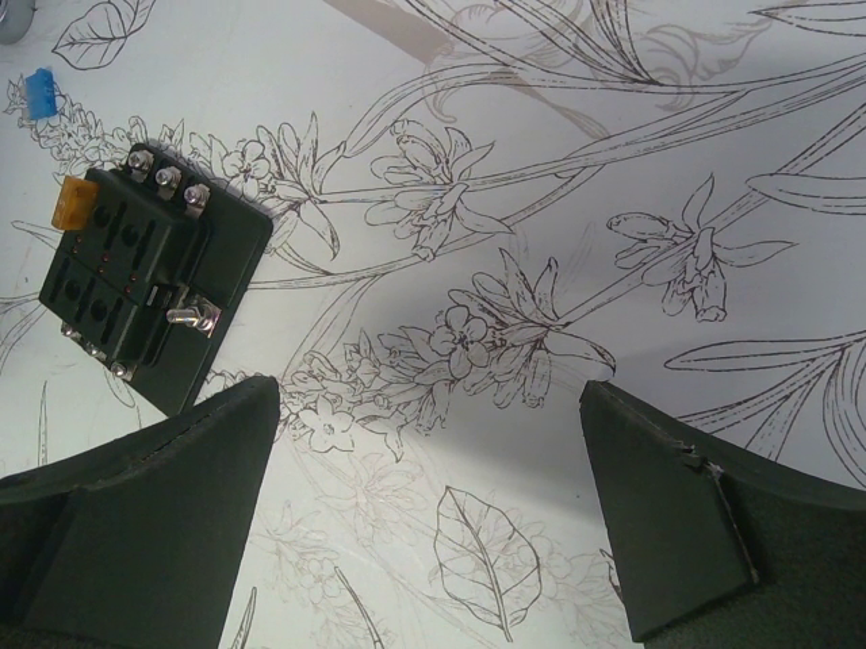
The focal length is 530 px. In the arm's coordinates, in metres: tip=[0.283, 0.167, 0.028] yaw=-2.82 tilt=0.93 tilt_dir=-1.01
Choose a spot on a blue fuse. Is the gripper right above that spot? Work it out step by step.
Blue fuse: pixel (41, 84)
Going straight down, the gripper lands at: (442, 384)
Gap right in the image ≈ -0.174 m
Gap up in the image ≈ 0.122 m
Image right, in the arm's axes = (cos(yaw), sin(yaw)) = (cos(-2.82), sin(-2.82)) = (-0.949, -0.316)
Image up, in the arm's axes = (-sin(yaw), cos(yaw)) = (0.316, -0.949)
Move = gap right × image right + gap up × image up = -0.174 × (-0.949, -0.316) + 0.122 × (0.316, -0.949) = (0.204, -0.061) m
New position = tip + move = (0.283, 0.167) + (0.204, -0.061) = (0.487, 0.106) m
Distance to move = √(0.204² + (-0.061)²) = 0.213 m
Lined up (within 0.02 m)? 0.213 ≥ 0.02, so no
